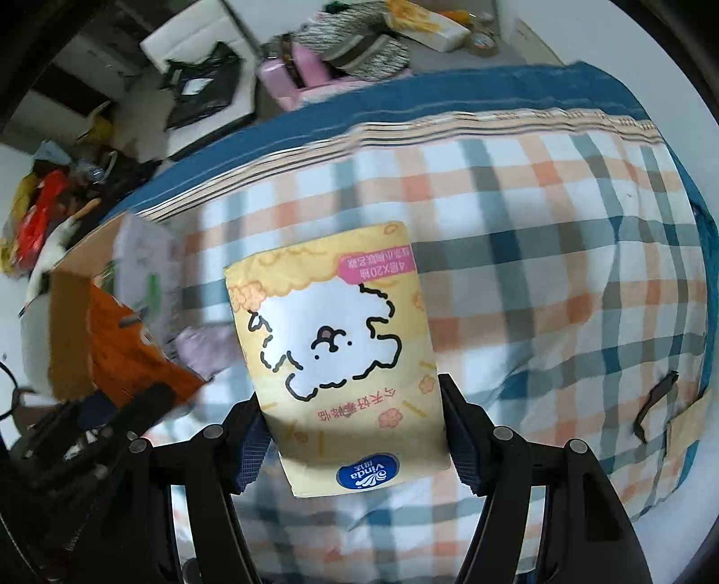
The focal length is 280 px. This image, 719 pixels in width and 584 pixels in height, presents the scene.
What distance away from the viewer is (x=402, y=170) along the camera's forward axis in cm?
25.5

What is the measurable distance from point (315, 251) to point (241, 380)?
9.48 inches

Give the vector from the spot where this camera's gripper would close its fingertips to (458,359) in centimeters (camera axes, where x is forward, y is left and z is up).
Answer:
(10.1, -8.9, -1.1)

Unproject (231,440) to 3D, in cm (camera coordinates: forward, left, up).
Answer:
(6.9, 3.7, -4.0)

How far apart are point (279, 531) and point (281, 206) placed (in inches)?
15.37

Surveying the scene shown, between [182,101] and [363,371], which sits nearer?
[363,371]

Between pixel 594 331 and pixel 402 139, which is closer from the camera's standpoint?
pixel 594 331

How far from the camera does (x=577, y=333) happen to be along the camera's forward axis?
0.205 meters

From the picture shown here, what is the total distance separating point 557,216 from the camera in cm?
20.7

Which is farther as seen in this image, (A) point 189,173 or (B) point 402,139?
(A) point 189,173

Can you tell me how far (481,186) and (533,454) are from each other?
0.247 metres

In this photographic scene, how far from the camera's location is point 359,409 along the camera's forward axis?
83 millimetres

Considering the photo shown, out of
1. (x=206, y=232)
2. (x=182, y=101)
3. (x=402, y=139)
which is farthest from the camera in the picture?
(x=182, y=101)

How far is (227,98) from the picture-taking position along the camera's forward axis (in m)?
0.705

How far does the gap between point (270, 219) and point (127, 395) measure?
0.769 feet

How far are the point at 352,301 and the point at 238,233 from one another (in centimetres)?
26.5

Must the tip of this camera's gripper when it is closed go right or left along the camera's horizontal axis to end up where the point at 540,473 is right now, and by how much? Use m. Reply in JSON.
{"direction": "right", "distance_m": 0.052}

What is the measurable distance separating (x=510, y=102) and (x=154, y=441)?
0.663 metres

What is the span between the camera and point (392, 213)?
0.254 meters

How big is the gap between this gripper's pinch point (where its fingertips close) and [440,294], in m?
0.140

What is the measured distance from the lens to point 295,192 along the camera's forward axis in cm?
28.2

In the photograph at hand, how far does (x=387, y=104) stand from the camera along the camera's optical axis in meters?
0.268

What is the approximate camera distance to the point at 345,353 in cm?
8.3

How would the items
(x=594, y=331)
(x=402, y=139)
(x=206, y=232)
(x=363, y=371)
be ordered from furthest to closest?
(x=206, y=232), (x=402, y=139), (x=594, y=331), (x=363, y=371)

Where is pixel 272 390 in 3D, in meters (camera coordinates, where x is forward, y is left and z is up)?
(0.085, 0.027, -0.028)

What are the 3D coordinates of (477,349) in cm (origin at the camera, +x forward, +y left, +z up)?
(22.7, -10.8, -3.9)

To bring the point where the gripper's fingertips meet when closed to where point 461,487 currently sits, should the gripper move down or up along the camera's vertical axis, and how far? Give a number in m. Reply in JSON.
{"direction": "down", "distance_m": 0.145}
